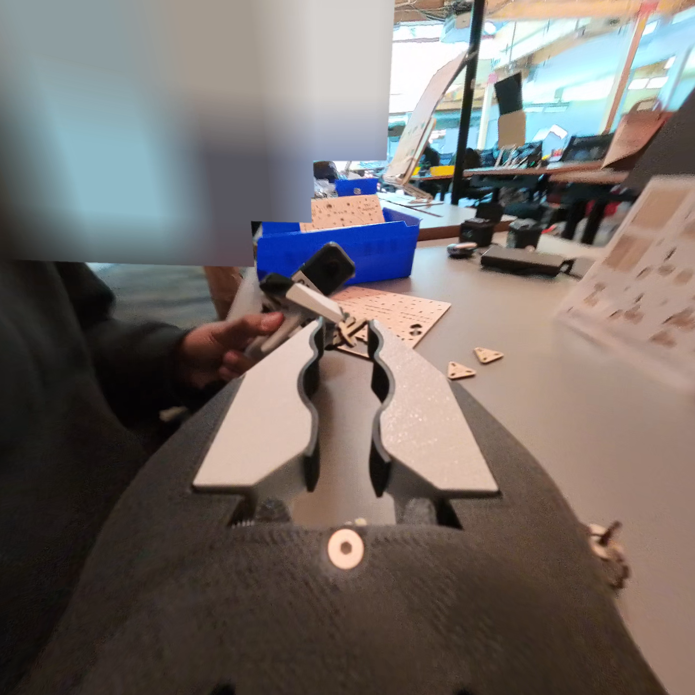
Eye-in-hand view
- hey which is further back, the spot at pixel 439,192 or the spot at pixel 262,373
- The spot at pixel 439,192
- hey which is further back, the spot at pixel 226,403 or the spot at pixel 213,690
- The spot at pixel 226,403
- hey which is further back, the spot at pixel 652,222 or the spot at pixel 485,628
- The spot at pixel 652,222
- Give me the range from the camera to the spot at pixel 66,426.
- 8.2in
- Q: distance between the spot at pixel 439,192 and the spot at pixel 652,222?
- 187.6in
